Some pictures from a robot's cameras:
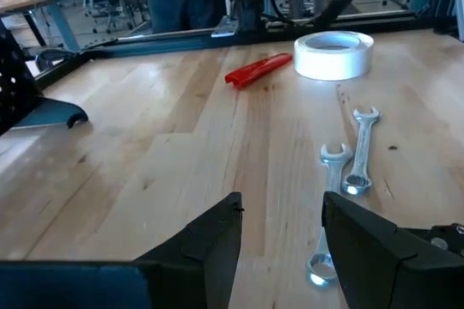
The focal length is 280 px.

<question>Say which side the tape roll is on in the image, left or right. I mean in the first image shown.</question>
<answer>Right.</answer>
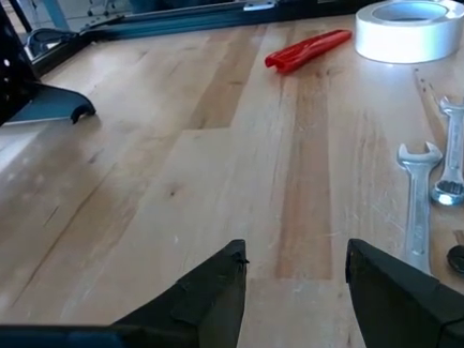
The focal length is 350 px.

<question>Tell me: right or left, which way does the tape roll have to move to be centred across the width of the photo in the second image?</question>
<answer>Left.</answer>
